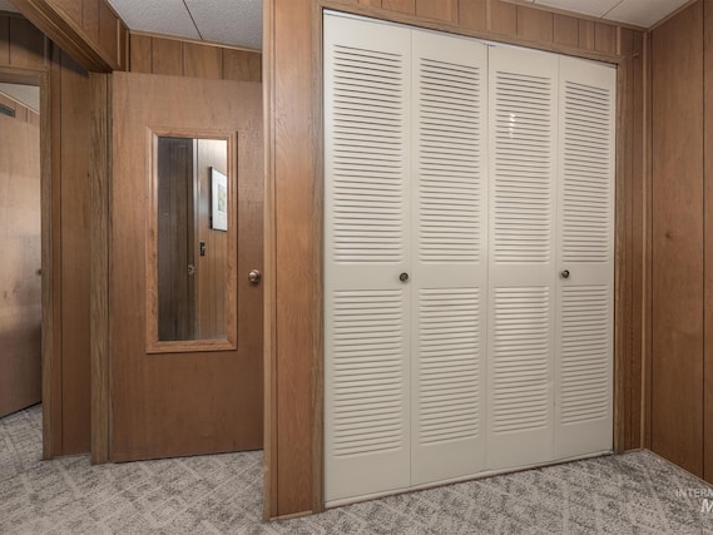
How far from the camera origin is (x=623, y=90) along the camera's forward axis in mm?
2110

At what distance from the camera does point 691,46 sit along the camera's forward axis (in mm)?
1921

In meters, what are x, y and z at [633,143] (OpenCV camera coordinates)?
(1.53, -0.68, 2.15)

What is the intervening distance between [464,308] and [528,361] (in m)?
0.46

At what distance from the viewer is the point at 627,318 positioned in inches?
85.1

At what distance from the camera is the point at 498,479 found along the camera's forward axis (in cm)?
192

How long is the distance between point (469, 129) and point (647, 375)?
1694 mm

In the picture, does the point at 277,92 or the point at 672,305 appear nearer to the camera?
the point at 277,92

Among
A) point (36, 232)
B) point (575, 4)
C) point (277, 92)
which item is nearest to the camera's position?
point (277, 92)

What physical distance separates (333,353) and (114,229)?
4.48ft

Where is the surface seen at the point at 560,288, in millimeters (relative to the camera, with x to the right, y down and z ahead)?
(1067, 111, 2042)

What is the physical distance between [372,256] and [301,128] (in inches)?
24.4

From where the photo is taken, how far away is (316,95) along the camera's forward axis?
1.68m

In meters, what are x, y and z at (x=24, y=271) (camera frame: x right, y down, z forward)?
(-2.38, 0.03, 2.94)

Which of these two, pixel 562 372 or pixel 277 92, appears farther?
pixel 562 372

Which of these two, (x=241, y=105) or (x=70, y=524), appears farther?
(x=241, y=105)

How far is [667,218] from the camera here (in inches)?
80.9

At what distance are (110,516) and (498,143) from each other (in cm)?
240

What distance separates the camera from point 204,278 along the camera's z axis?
2248 millimetres

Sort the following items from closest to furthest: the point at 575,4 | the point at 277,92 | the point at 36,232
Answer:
1. the point at 277,92
2. the point at 575,4
3. the point at 36,232

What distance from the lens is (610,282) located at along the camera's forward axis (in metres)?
2.13

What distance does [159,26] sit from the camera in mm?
2171

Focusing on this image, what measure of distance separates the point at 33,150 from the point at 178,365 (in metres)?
2.10
